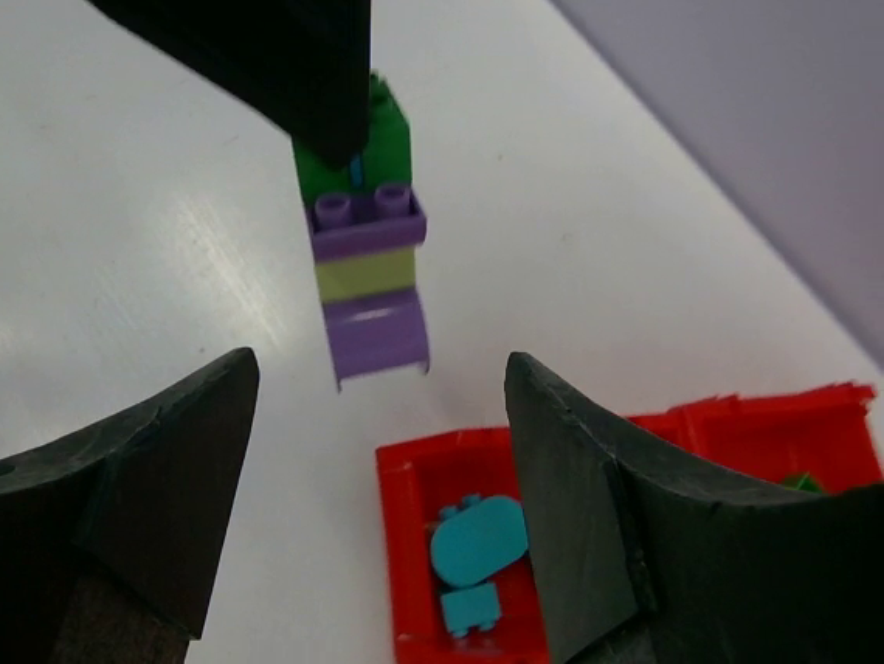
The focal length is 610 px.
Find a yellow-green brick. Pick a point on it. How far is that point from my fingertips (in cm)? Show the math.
Where the fingertips would meet: pixel (378, 364), depth ≈ 14.9 cm
Yellow-green brick: pixel (345, 280), depth ≈ 18.2 cm
Ahead = object depth - fingertip depth = 18.2 - 14.9 = 3.3 cm
Right of the fingertips ≈ -1.1 cm
Down from the fingertips ≈ -2.1 cm
Straight-line distance = √(ahead² + right² + down²) = √(3.3² + (-1.1)² + (-2.1)²) = 4.1 cm
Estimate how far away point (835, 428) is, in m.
0.420
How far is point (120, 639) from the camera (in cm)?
8.2
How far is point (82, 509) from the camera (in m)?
0.071
